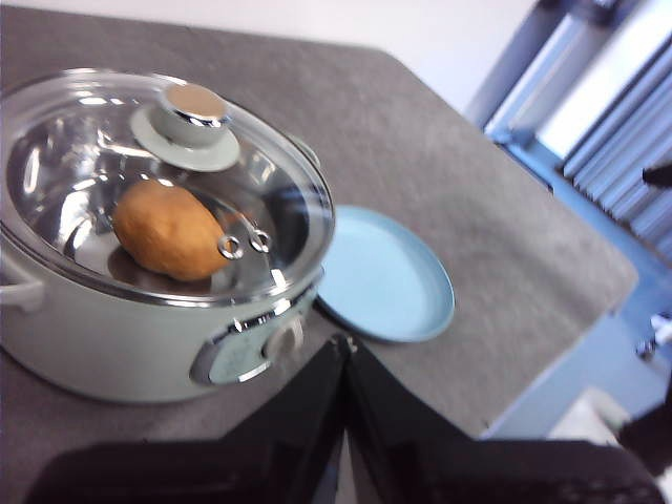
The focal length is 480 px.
Q: What depth would a depth sensor at the camera report for the steamer near column 126, row 315 in cm?
A: approx. 26.6 centimeters
Q: Which is closer to the camera if you compare the surface at column 9, row 323 and the brown-orange potato near column 169, row 229?
A: the surface at column 9, row 323
Q: From the camera, how far is the surface at column 139, row 349 in cm?
A: approx. 28.4 centimeters
Q: what depth is the surface at column 523, row 323 at
Answer in cm.
A: approx. 62.7 centimeters
